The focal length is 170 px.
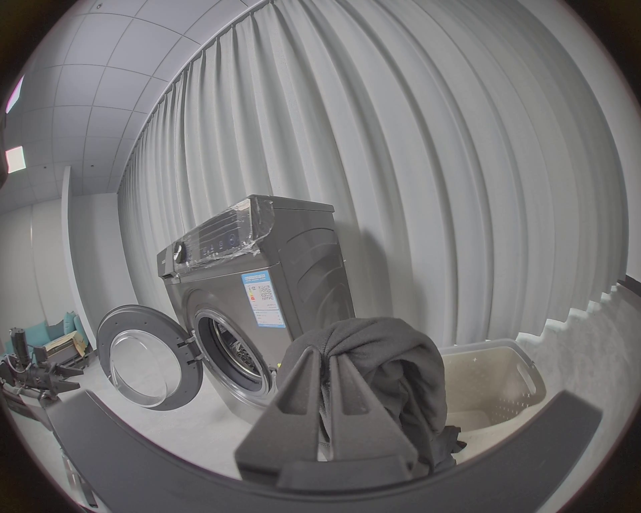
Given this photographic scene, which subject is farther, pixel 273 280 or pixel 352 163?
pixel 352 163

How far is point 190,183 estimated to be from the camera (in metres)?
1.080

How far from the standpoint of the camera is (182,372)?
0.464 metres

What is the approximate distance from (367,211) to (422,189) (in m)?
0.254

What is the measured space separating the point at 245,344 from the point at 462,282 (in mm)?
880

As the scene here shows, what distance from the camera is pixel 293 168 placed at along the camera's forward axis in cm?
82.2

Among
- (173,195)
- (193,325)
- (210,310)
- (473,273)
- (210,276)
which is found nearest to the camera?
(210,276)

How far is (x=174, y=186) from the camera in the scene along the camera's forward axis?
3.872 feet

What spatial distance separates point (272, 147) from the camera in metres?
0.786

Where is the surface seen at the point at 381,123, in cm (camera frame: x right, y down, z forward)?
(27.8, -60.4, 65.1)

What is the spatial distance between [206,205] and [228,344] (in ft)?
3.159

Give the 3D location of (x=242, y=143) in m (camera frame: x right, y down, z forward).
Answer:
(-0.459, -0.661, 0.860)

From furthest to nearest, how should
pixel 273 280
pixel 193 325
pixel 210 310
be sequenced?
pixel 193 325 → pixel 210 310 → pixel 273 280

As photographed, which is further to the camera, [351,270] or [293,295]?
[351,270]

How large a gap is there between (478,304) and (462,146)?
0.685 m

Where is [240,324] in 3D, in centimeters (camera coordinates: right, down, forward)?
(-18.8, 16.3, 36.9)

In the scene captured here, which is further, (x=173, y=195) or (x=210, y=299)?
(x=173, y=195)

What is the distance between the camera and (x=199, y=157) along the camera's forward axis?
102.8 centimetres

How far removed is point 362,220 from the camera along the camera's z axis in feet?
2.566

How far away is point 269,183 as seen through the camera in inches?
36.63

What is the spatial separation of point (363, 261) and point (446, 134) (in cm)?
68.2

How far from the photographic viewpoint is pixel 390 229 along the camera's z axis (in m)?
0.702

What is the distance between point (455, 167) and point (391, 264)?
0.499 metres
